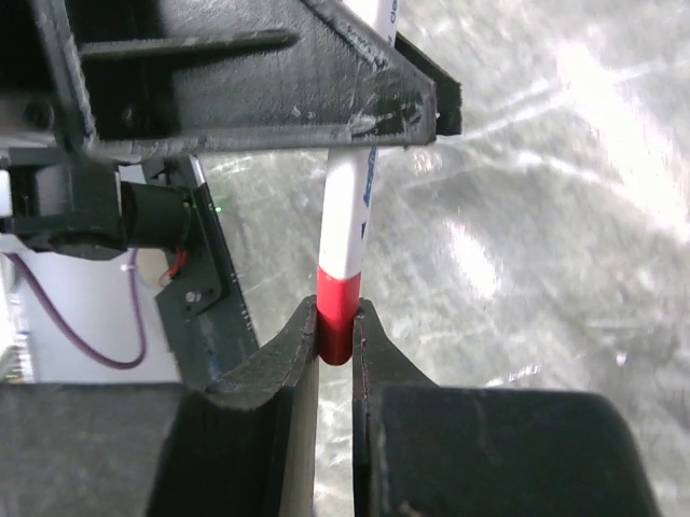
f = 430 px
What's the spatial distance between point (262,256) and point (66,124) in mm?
279 millimeters.

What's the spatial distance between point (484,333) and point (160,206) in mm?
305 millimeters.

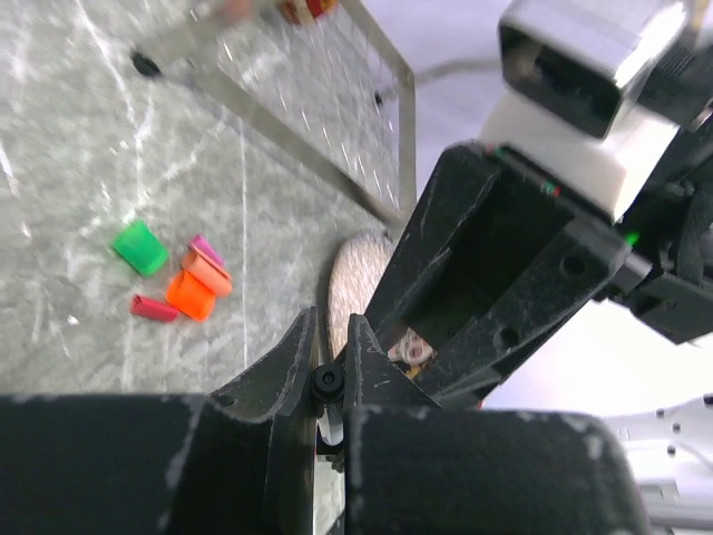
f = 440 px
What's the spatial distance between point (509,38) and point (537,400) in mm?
757 millimeters.

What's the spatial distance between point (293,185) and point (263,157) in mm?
49 millimeters.

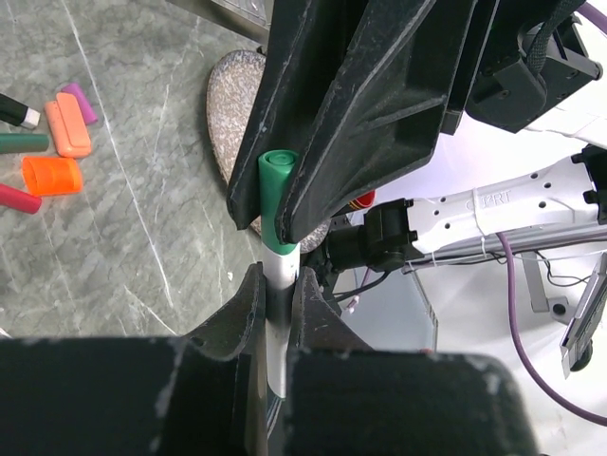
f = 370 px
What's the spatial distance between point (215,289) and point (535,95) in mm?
310 millimeters.

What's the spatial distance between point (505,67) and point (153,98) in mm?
307 millimeters.

